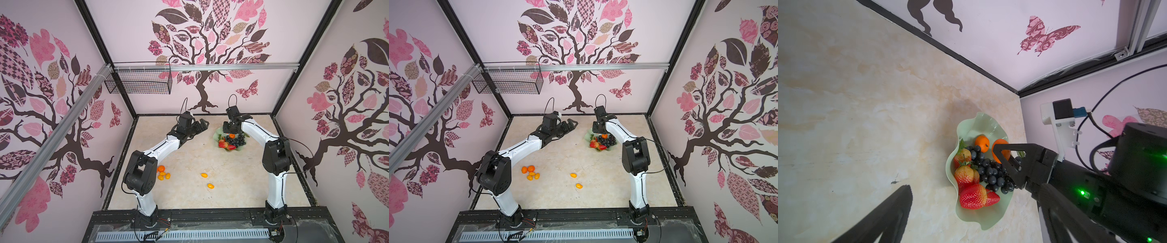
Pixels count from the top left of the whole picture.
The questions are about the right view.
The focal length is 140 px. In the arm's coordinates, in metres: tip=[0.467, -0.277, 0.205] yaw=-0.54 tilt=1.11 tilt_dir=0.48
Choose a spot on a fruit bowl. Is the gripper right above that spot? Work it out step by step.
Fruit bowl: pixel (980, 124)
Going straight down, the gripper lands at: (884, 185)
Error right in the picture ~ 0.177 m
Error up in the picture ~ 0.128 m
Picture right, in the arm's axes = (cos(yaw), sin(yaw)) = (cos(-0.54), sin(-0.54)) = (0.858, -0.514)
Picture up, in the arm's axes = (-sin(yaw), cos(yaw)) = (0.514, 0.858)
Move = error right * picture right + error up * picture up = 0.177 * (0.858, -0.514) + 0.128 * (0.514, 0.858) = (0.218, 0.019) m
New position = tip + move = (0.467, -0.277) + (0.218, 0.019) = (0.685, -0.258) m
Length of the move = sqrt(0.218**2 + 0.019**2) = 0.219 m
Lined up (within 0.02 m)? 0.219 >= 0.02, so no
